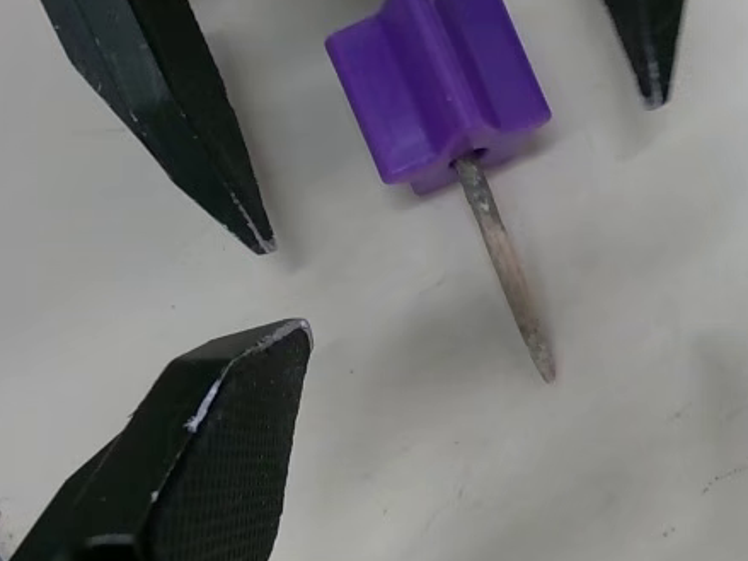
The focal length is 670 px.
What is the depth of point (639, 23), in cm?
10.4
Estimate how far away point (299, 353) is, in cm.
10.1
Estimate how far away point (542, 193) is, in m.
0.129
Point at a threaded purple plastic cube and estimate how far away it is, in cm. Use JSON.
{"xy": [433, 70], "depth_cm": 11.0}
